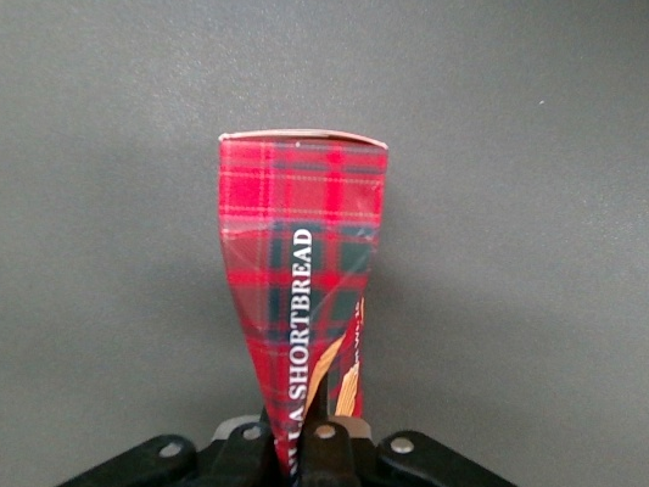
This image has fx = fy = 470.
How far off is the surface at <298, 284> from whoever took this picture?
Along the camera's viewing axis, the surface at <298, 284> is 113 millimetres out.

Quick one: the box at pixel <302, 268> or the surface at <269, 72>, which is farther out from the camera?
Of the surface at <269, 72> and the box at pixel <302, 268>, the camera is farther from the surface at <269, 72>.

How far does the camera sit from the surface at <9, 276>?
The range from the camera to the surface at <9, 276> is 211 millimetres.

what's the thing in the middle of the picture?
It's a crumpled carton with a plaid pattern, labelled as shortbread.

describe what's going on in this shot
A red tartan shortbread package, squashed narrower toward its lower end, is at the black gripper along the bottom edge. Behind it is a plain surface with a soft shadow to the right, and nothing else is around.

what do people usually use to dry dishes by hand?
a tea towel

distance camera the surface at <460, 140>
The estimated depth of the surface at <460, 140> from the camera is 215 millimetres.

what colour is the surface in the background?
The background surface is grey.

